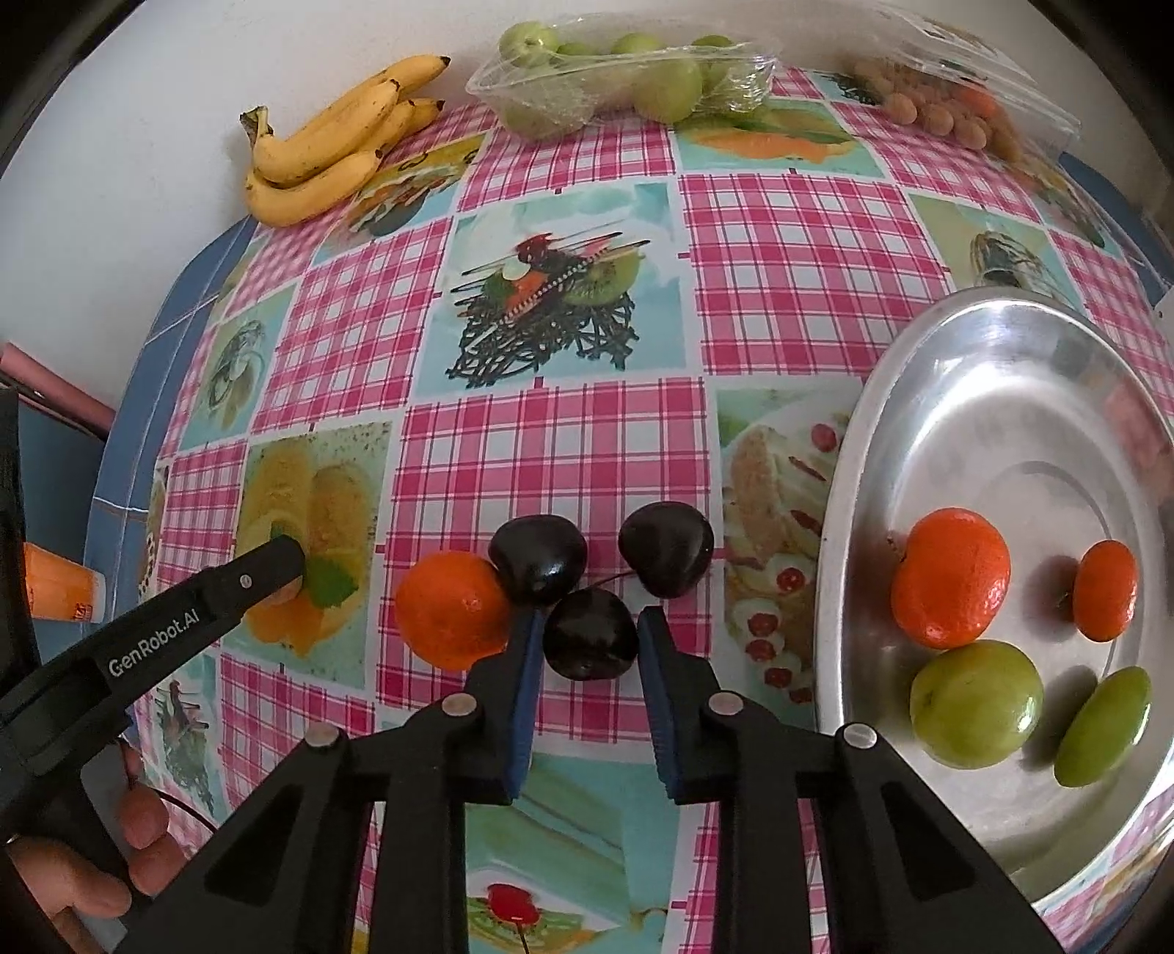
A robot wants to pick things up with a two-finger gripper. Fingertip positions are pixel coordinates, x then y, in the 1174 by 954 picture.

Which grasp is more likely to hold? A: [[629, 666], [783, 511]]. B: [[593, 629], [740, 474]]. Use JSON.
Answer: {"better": "B", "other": "slips"}

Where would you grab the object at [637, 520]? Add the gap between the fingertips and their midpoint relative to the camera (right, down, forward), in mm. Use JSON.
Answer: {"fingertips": [[595, 579], [741, 517]], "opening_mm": 48, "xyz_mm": [25, 13, 133]}

